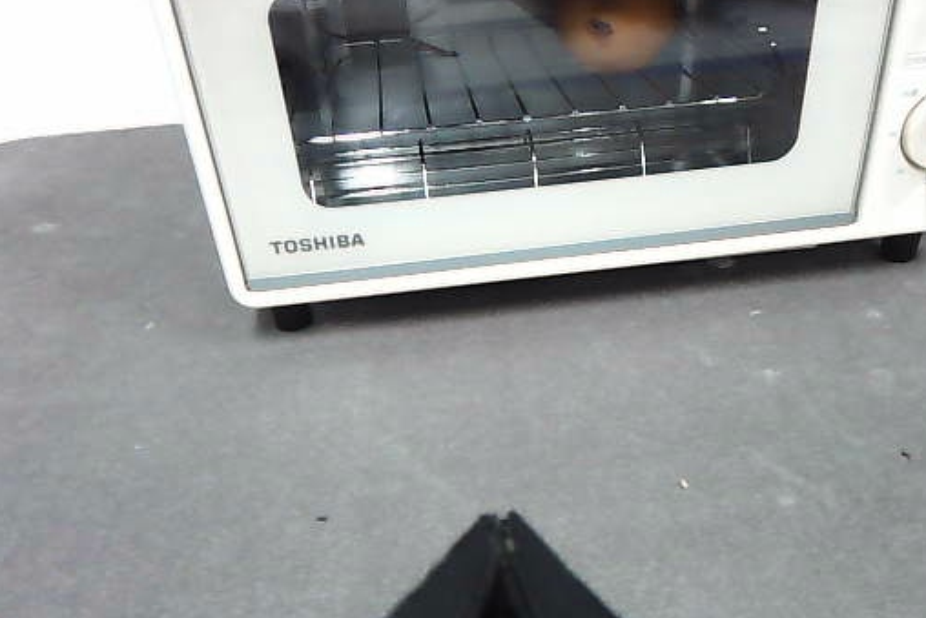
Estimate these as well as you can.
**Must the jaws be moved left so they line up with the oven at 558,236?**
no

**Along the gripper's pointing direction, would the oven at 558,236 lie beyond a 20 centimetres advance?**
yes

